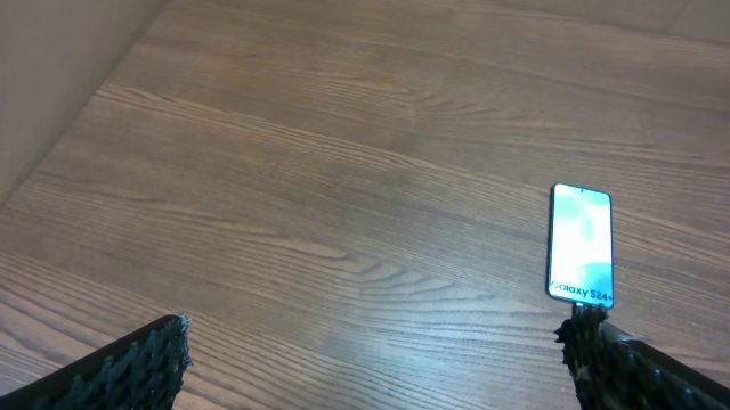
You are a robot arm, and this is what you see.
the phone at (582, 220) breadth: 7.8 centimetres.
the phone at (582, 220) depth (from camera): 47.9 centimetres.
